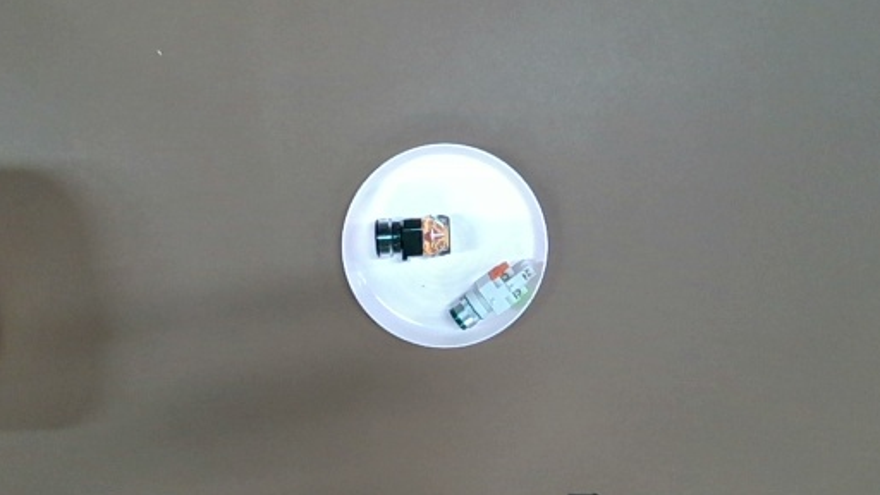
- Is the plate at pixel (396,310) over 27 cm wide?
- no
- Along the camera's axes, how far is it from the switch at pixel (415,239) to the plate at pixel (396,310) in each of left/right, up/down and forward/back?
- left: 1.8 cm, down: 6.5 cm, forward: 2.2 cm
